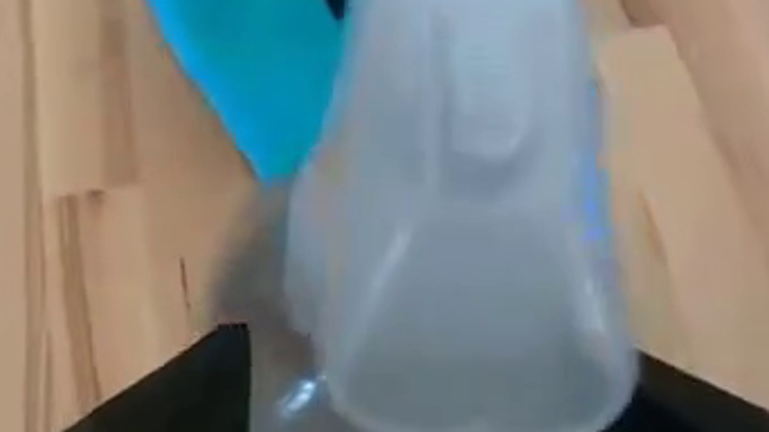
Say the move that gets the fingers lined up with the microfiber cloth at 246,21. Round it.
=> Approximately 2 in to the left and 1 in up.
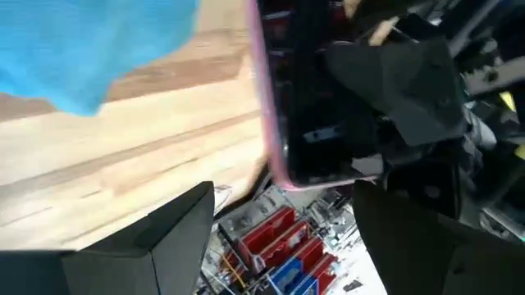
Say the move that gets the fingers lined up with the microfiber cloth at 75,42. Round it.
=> Approximately 5 in to the left and 2 in up.
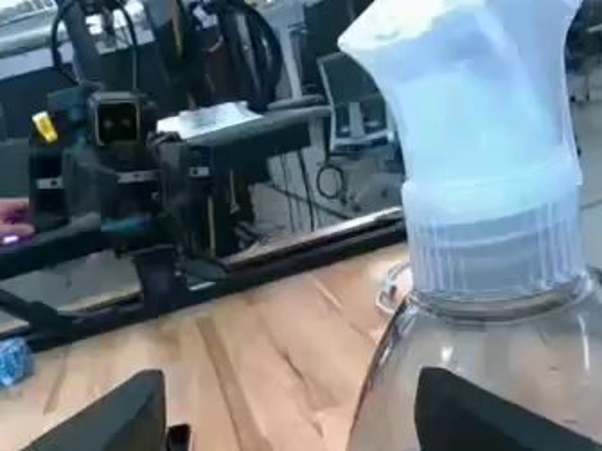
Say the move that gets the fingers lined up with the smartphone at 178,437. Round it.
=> Approximately 3 in to the left and 8 in down.
